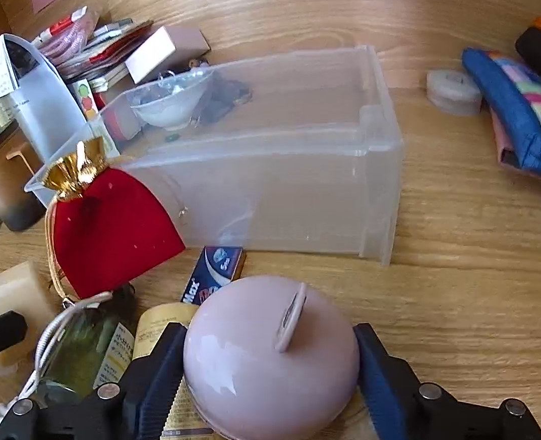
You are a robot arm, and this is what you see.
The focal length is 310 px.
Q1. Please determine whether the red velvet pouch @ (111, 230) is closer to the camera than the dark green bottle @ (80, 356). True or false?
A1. False

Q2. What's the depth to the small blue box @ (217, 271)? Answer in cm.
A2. 17.8 centimetres

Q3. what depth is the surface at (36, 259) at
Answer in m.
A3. 0.244 metres

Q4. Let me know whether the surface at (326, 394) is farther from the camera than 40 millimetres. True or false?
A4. True

